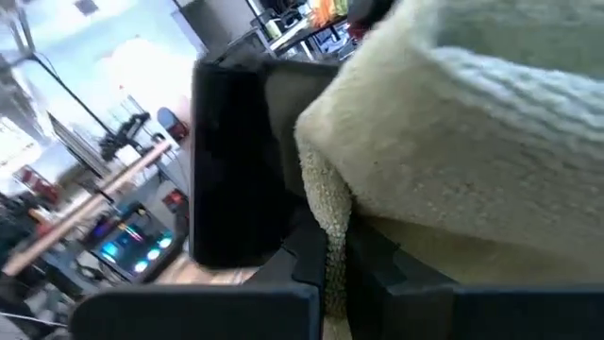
Q: Tell me the distance between the camera and the spot at pixel (342, 281).
[A] 5.1 cm [B] 1.9 cm [C] 8.5 cm [D] 3.1 cm
A: [C] 8.5 cm
Q: Measure how far the spot at pixel (61, 287) and the spot at pixel (538, 315) are from each other.
[A] 216.4 cm [B] 394.8 cm [C] 720.3 cm
A: [B] 394.8 cm
Q: dist the spot at pixel (278, 299) to the spot at pixel (54, 294)?
[A] 398.7 cm [B] 200.0 cm
A: [A] 398.7 cm
Q: Between the spot at pixel (522, 292) and the spot at pixel (342, 281), how far is it?
[A] 5.4 cm [B] 7.9 cm [C] 11.5 cm
A: [A] 5.4 cm
Q: Can you tell how far the spot at pixel (54, 294) is from the camera?
[A] 295.8 cm [B] 208.7 cm
A: [A] 295.8 cm
Q: What's the front-to-back distance from the spot at pixel (538, 315) to the spot at pixel (61, 287), relative to the camera?
[A] 576.7 cm [B] 75.5 cm [C] 148.7 cm [D] 292.8 cm
A: [D] 292.8 cm
Q: From the camera, how far is the spot at pixel (343, 289)?
[A] 16.4 cm [B] 8.5 cm
A: [B] 8.5 cm
Q: Find the distance between the spot at pixel (278, 299) and the camera.
[A] 5.0 cm [B] 3.5 cm [C] 2.4 cm [D] 1.6 cm
A: [B] 3.5 cm
